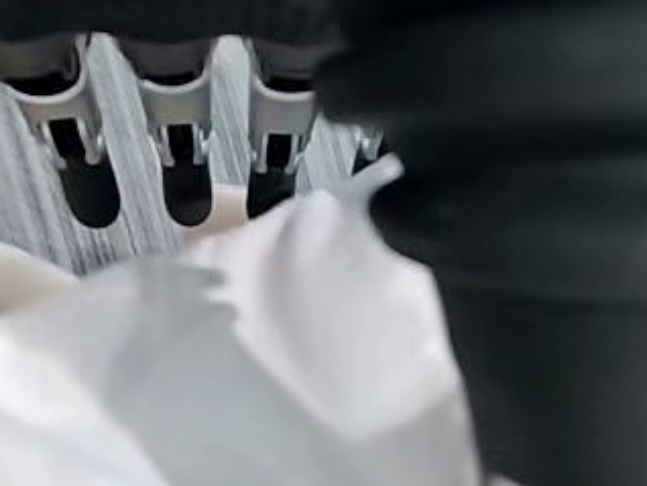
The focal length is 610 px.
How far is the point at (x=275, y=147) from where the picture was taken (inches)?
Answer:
6.5 inches.
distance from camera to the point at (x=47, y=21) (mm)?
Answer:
87 millimetres.
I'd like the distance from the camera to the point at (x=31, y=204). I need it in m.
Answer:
0.529 metres.
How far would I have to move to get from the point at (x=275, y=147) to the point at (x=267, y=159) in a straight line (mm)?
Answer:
6 millimetres.
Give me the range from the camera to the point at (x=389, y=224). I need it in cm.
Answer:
7.2 centimetres.
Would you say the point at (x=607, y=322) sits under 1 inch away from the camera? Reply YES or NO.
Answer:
NO.
